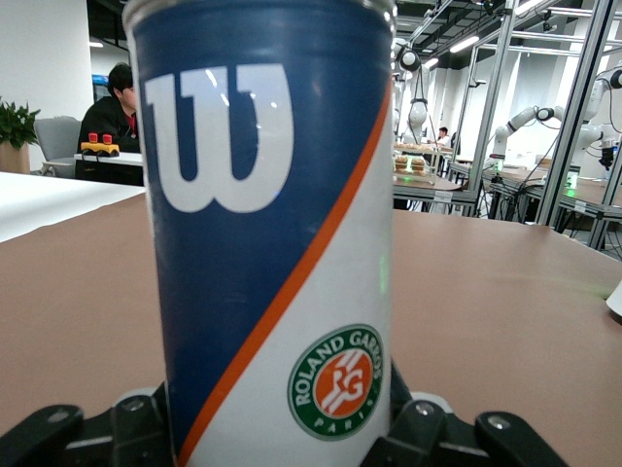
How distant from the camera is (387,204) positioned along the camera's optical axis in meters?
0.10

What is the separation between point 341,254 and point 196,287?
0.04 meters

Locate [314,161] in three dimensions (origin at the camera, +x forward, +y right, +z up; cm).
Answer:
(8.2, 0.0, 1.7)

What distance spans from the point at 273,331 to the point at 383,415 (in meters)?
0.04

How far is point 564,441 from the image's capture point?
301 millimetres

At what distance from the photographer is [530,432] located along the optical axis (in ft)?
0.33

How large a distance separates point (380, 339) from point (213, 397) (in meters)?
0.04

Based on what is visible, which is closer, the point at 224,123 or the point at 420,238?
the point at 224,123

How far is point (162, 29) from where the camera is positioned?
8.0cm

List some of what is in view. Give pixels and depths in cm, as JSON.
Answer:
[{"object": "can", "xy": [262, 224], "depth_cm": 8.3}]

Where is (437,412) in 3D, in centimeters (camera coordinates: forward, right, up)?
(11.0, 3.6, -5.1)

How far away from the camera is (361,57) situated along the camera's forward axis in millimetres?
84

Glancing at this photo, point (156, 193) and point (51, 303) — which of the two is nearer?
point (156, 193)

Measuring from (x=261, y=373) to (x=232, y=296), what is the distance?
0.02 meters

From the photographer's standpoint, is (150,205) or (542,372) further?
(542,372)

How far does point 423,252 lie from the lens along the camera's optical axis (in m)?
0.76

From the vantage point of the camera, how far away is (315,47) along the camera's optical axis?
0.256 feet

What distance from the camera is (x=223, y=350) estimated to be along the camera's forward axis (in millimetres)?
89
